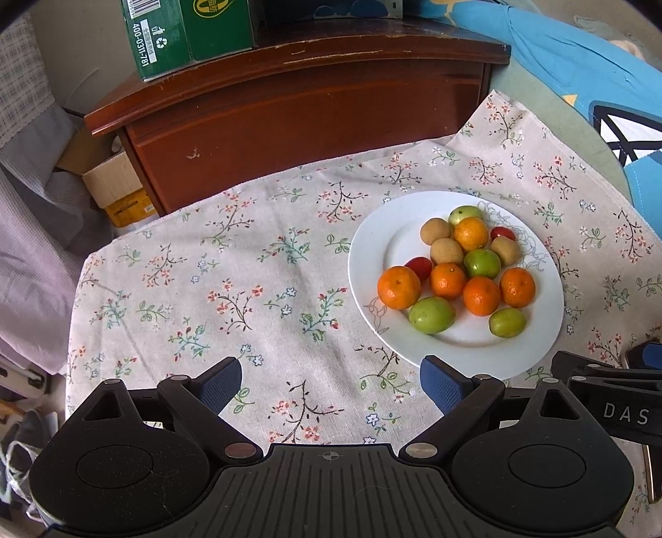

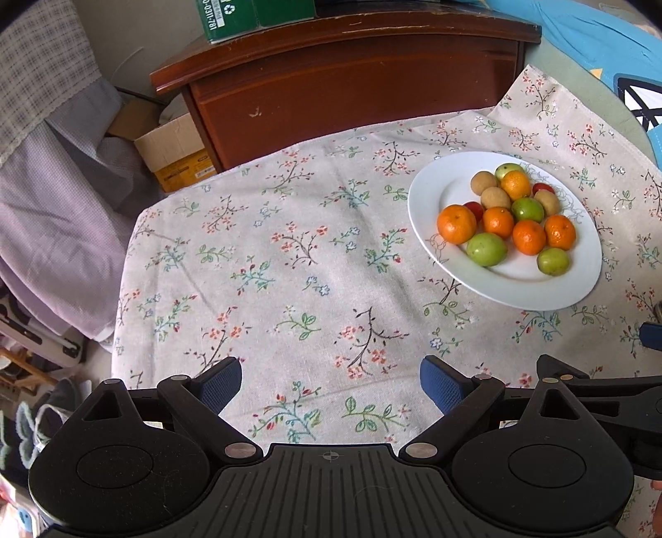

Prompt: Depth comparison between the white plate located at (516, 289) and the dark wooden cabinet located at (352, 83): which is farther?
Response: The dark wooden cabinet

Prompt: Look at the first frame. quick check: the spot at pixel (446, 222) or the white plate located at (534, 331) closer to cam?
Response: The white plate located at (534, 331)

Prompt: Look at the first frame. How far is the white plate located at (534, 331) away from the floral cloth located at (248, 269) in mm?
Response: 261 mm

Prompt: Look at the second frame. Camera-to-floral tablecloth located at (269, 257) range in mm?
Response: 281 mm

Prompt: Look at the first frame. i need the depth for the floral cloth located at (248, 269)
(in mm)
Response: 283 mm

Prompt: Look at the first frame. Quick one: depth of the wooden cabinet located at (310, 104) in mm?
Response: 290 mm

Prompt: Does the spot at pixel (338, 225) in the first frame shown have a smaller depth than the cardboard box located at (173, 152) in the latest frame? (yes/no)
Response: Yes

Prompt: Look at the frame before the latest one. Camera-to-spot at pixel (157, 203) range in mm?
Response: 328 mm

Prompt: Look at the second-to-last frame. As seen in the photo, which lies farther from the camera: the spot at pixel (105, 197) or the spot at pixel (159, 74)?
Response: The spot at pixel (105, 197)

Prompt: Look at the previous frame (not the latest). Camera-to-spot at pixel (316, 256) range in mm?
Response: 288 mm

